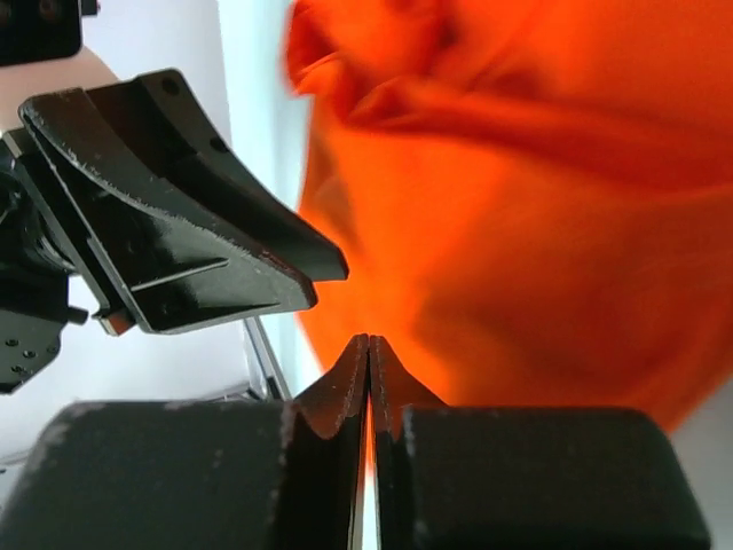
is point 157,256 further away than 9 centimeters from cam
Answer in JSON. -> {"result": true}
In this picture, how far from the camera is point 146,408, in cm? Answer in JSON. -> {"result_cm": 3.4}
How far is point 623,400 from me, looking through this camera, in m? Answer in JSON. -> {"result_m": 0.094}
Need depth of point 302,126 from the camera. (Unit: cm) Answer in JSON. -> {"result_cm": 29.1}
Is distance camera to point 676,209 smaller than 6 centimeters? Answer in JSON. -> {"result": false}
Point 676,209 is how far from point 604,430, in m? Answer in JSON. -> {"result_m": 0.058}
